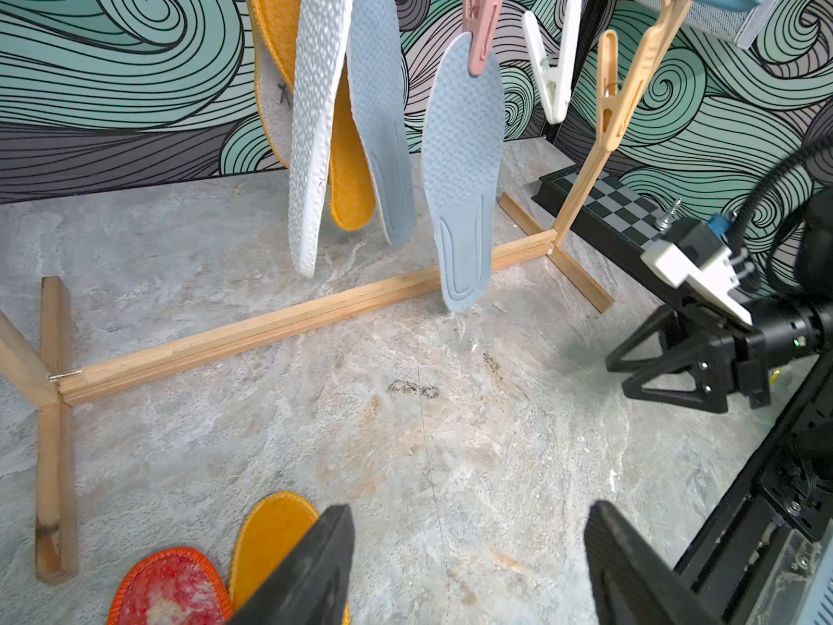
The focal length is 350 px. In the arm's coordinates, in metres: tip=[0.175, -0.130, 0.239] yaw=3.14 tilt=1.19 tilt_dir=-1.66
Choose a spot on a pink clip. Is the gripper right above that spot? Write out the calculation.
Pink clip: at (479, 38)
Where the gripper would land: (406, 597)
Gap right in the image: about 0.000 m
Gap up in the image: about 0.260 m
Image right, in the arm's axes = (cos(yaw), sin(yaw)) = (cos(3.14), sin(3.14)) = (-1.000, 0.002)
Image up, in the arm's axes = (-sin(yaw), cos(yaw)) = (-0.002, -1.000)
Move = gap right * image right + gap up * image up = 0.000 * (-1.000, 0.002) + 0.260 * (-0.002, -1.000) = (-0.001, -0.260) m
Goal = tip + move = (0.175, -0.130) + (-0.001, -0.260) = (0.174, -0.390) m
Length of the move = sqrt((-0.001)^2 + (-0.260)^2) = 0.260 m
Lined up (within 0.02 m)? 0.260 >= 0.02, so no
